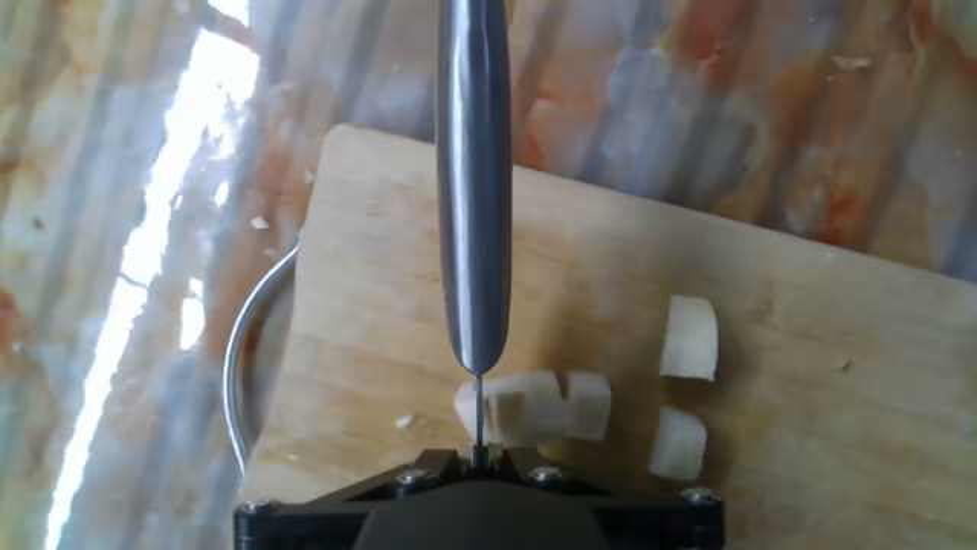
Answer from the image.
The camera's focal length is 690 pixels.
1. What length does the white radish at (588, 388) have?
The estimated length of the white radish at (588, 388) is 0.027 metres.
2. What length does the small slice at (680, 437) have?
The estimated length of the small slice at (680, 437) is 0.028 metres.
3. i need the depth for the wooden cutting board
The scene depth at the wooden cutting board is 0.289 metres.
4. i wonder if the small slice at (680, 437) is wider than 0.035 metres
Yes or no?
no
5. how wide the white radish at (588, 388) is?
Width-wise, the white radish at (588, 388) comes in at 0.017 metres.
